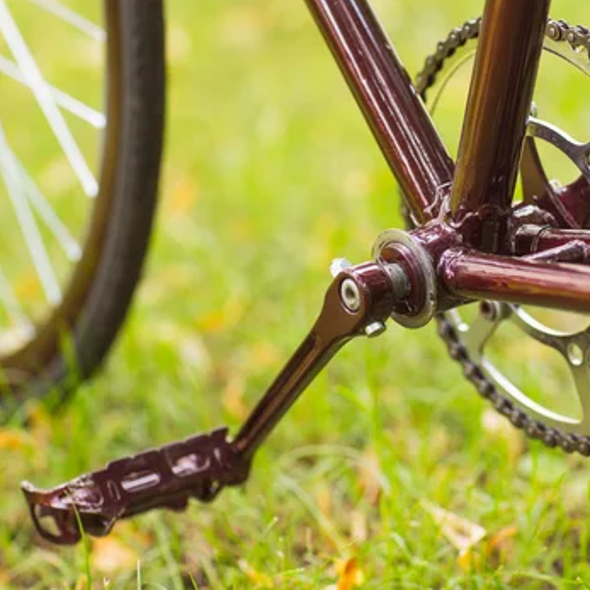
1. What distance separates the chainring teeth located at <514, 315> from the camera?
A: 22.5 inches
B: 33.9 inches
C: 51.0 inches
B
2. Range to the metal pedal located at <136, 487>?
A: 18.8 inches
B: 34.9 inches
B
